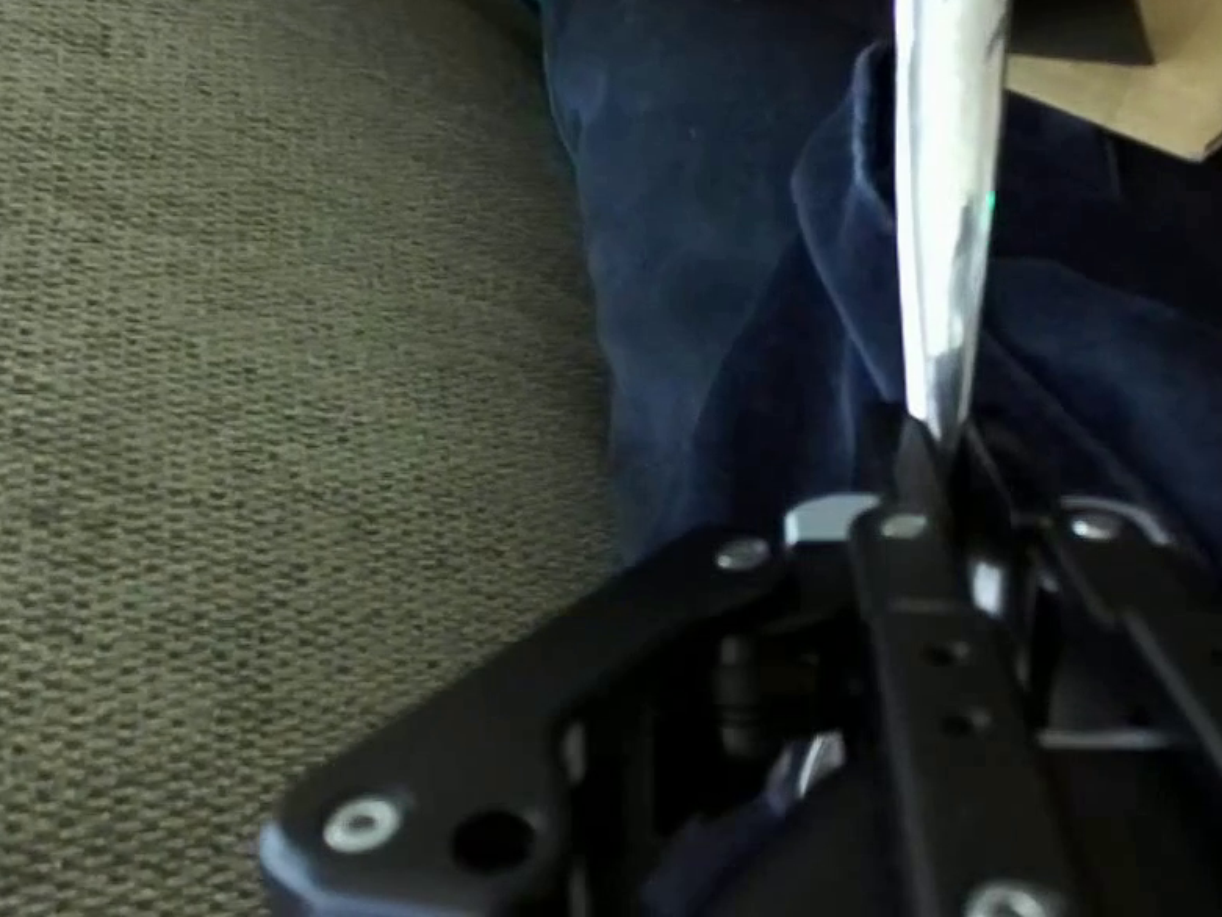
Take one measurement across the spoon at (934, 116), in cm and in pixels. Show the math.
Actual size: about 1.4 cm
Edges: (896, 116), (1003, 118)
Apparent size = sqrt((1003 - 896)^2 + (118 - 116)^2) = 107 px
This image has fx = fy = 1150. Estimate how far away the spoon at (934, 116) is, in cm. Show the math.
Distance from the camera = focal length * actual size / apparent size = 1150 * 1.4 / 107 = 15.0 cm
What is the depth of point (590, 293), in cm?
32.5
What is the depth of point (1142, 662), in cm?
9.8
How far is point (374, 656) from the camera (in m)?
0.22
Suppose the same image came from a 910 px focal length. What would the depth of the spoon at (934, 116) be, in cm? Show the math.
Distance from the camera = focal length * actual size / apparent size = 910 * 1.4 / 107 = 11.9 cm
